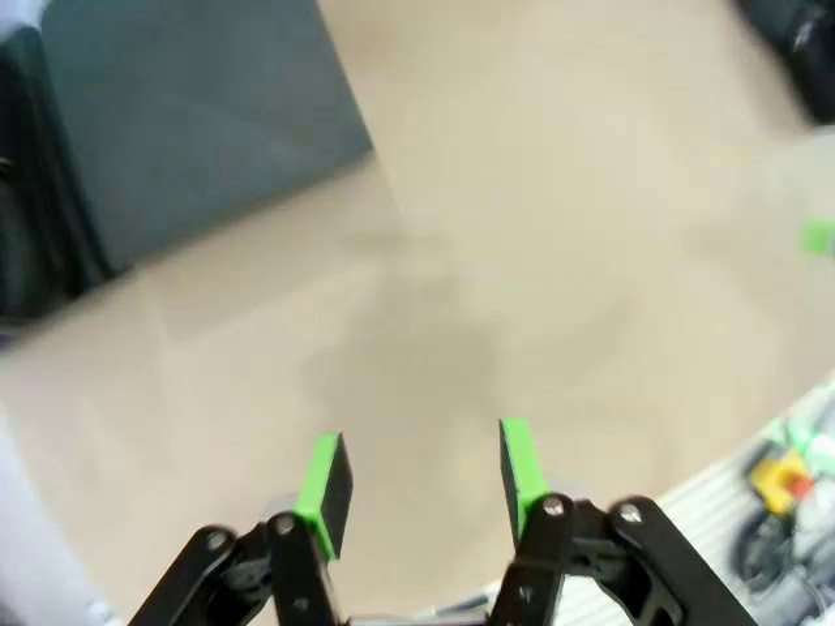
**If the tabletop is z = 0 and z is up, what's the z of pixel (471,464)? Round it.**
It's 0 cm up.

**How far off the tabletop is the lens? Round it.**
The camera is at 38 cm.

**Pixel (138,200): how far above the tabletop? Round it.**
Its height is 7 cm.

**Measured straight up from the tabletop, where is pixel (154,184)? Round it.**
It's 7 cm up.

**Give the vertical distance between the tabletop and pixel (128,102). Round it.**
Its height is 8 cm.

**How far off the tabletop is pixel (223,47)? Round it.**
It's 9 cm up.

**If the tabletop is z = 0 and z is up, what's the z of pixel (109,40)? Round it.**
Its height is 10 cm.

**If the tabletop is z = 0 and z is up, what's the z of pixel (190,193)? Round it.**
Its height is 7 cm.

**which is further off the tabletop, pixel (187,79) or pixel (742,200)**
It's pixel (187,79).

